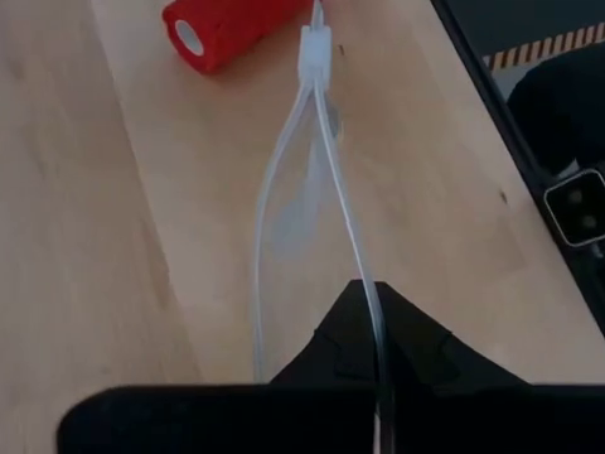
Let me know the depth of pixel (71,241).
(A) 0.216 meters
(B) 0.138 meters
(C) 0.532 meters
(D) 0.339 meters
(A) 0.216 meters
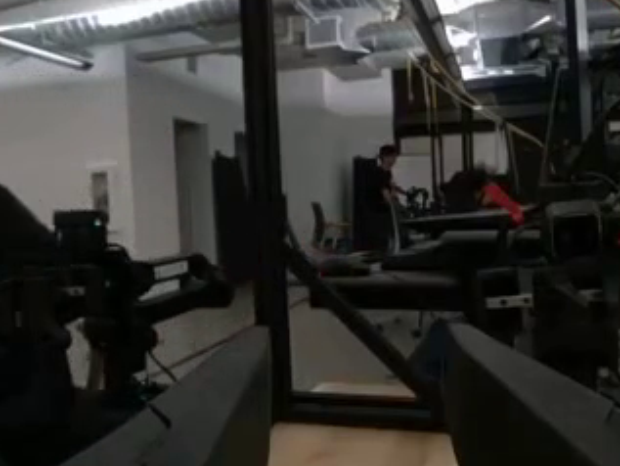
Let me know the depth of pixel (167,126).
(A) 10.835 meters
(B) 2.330 meters
(C) 5.025 meters
(D) 23.361 meters
(C) 5.025 meters
